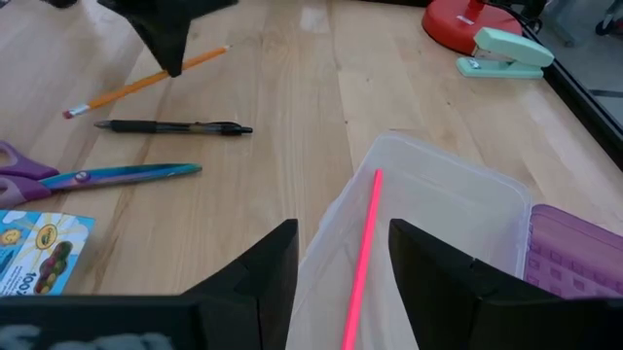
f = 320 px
1. If the camera image were accidentally flipped horizontally twice, which side of the gripper would the purple-handled scissors be on, right or left?
Left
2. If this image were mirrored left-to-right, would the orange pencil seen at (150, 81) then be to the right or left of the purple-handled scissors?
Left
3. Seen from the camera, does reaching the orange pencil seen at (150, 81) from its left put the hand between the pink pencil seen at (368, 228) and the orange pencil seen at (150, 81)?
No
